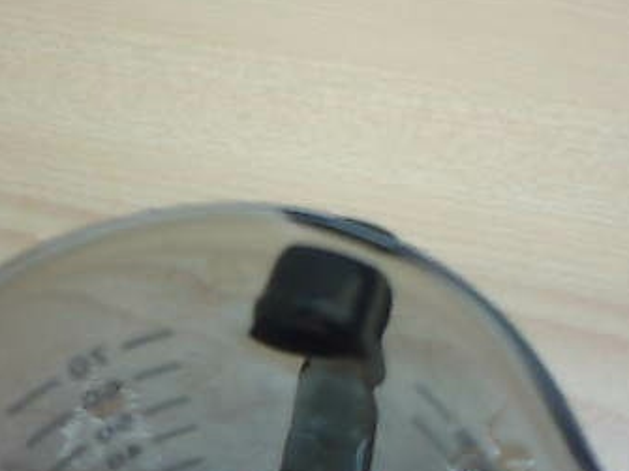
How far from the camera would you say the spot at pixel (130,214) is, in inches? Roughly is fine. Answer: approx. 7 in
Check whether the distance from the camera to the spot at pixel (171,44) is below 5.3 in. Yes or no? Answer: no
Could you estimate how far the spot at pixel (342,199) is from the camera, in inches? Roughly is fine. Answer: approx. 7 in
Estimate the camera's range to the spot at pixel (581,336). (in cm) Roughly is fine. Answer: approx. 15 cm
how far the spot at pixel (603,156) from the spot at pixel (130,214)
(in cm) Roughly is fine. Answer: approx. 10 cm
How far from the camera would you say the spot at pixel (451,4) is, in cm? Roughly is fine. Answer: approx. 22 cm
